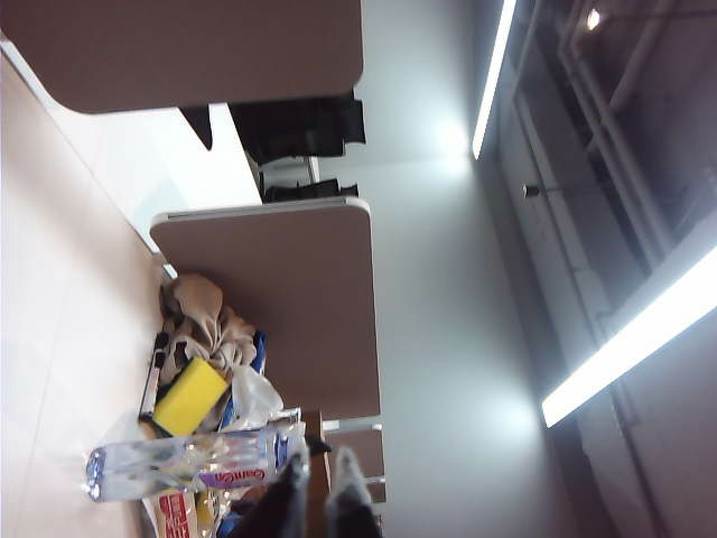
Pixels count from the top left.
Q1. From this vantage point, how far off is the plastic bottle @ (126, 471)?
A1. Approx. 56.6 cm.

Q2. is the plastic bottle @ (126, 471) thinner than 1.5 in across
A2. No.

